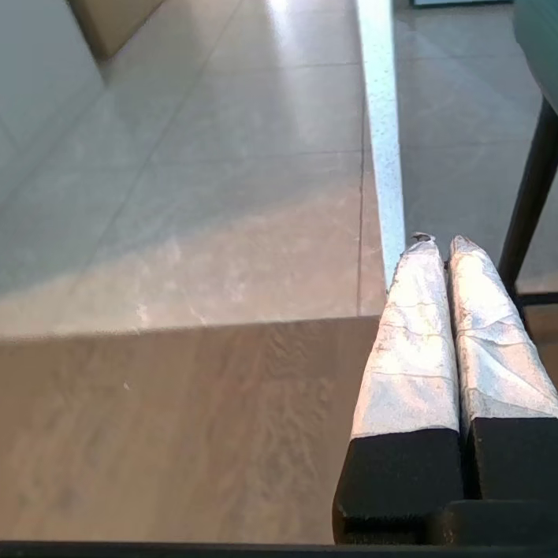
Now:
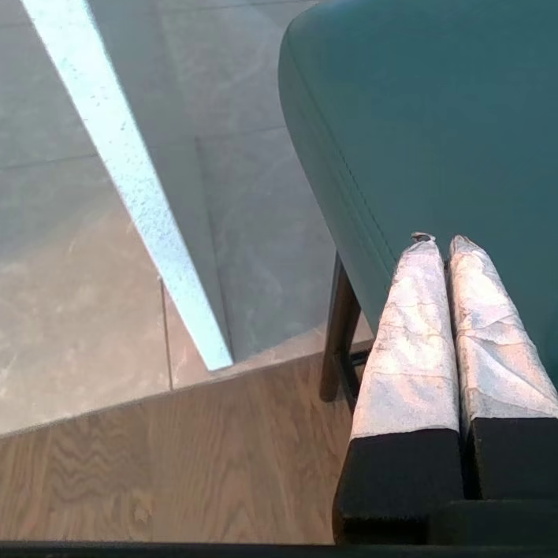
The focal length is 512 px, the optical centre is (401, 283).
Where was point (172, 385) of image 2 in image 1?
[359, 313]
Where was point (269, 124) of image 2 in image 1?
[458, 141]
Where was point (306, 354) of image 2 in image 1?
hidden
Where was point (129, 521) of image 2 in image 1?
[315, 399]
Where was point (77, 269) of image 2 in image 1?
[300, 227]
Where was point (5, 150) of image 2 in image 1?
[261, 146]
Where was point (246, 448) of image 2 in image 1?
hidden
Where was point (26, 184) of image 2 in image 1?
[271, 169]
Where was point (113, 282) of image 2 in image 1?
[324, 238]
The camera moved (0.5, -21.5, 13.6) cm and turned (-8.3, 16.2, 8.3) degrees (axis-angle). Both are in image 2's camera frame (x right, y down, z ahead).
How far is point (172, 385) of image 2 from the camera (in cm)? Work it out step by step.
Same point in image 1: (359, 313)
Lens distortion: small
Corrected for the turn = (359, 313) rotated by (8.3, -16.2, -8.3) degrees = (205, 255)
Disparity in y = 255 - 385 = -130 px
Pixels from centre = 255 - 283 = -28 px
Depth = (focal length * move down - pixels from centre * move ahead) / disparity = (512 * (-21.5) - (-28) * 13.6) / (-130) = (-11008 - (-380.8)) / (-130) = -10627.2 / (-130) = 81.7 cm
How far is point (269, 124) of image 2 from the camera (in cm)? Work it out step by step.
Same point in image 1: (458, 141)
Lens distortion: small
Corrected for the turn = (458, 141) rotated by (8.3, -16.2, -8.3) degrees = (283, 58)
Disparity in y = 58 - 124 = -66 px
Pixels from centre = 58 - 283 = -225 px
Depth = (focal length * move down - pixels from centre * move ahead) / disparity = (512 * (-21.5) - (-225) * 13.6) / (-66) = (-11008 - (-3060)) / (-66) = -7948 / (-66) = 120.4 cm
